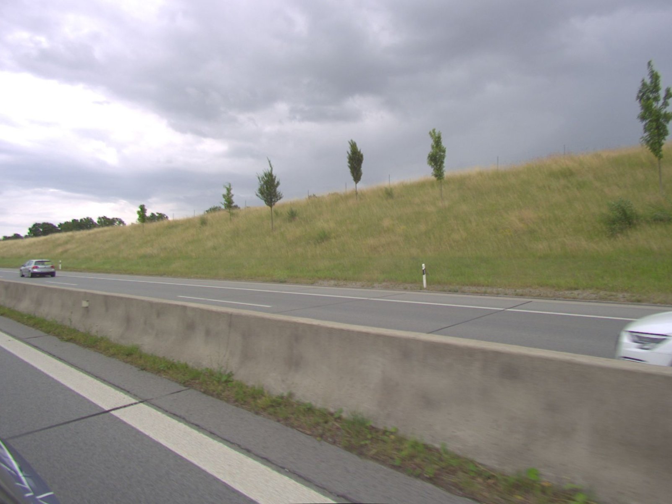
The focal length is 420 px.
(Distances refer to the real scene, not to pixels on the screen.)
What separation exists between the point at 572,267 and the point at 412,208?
1606 centimetres

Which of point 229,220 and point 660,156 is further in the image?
point 229,220

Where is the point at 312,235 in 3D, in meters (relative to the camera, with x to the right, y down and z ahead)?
(-1.91, -1.30, 33.69)

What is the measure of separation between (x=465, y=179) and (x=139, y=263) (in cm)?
3337

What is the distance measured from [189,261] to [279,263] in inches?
514

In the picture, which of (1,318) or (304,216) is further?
(304,216)

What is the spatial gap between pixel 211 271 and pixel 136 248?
24.1 m

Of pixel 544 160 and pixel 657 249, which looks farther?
pixel 544 160

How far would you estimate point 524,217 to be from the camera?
76.1ft

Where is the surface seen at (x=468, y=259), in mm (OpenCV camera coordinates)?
(6691, 375, 21140)

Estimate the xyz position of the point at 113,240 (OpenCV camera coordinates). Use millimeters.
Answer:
(-34156, -1799, 64830)

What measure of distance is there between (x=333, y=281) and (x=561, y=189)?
15.9m

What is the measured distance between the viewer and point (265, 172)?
3926 centimetres

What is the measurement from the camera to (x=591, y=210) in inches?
869

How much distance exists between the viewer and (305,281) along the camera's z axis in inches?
998

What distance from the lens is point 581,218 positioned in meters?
21.6

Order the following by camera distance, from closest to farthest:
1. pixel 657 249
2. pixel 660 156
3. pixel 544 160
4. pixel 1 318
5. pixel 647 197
pixel 1 318 → pixel 657 249 → pixel 647 197 → pixel 660 156 → pixel 544 160

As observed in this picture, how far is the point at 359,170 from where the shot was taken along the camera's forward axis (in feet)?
129

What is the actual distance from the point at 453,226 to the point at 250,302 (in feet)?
49.7

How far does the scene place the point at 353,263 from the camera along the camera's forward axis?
25.7 metres

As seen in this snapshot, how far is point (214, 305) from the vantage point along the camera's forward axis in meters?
14.8

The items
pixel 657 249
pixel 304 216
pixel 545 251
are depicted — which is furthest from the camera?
pixel 304 216

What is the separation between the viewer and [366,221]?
110ft
